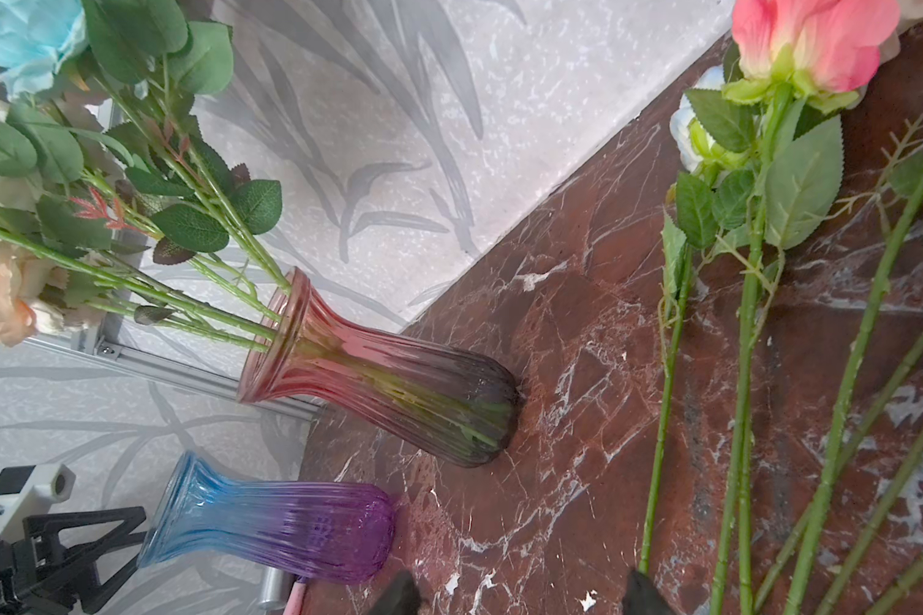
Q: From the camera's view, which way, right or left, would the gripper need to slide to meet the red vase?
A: Left
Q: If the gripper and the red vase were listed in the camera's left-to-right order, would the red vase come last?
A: No
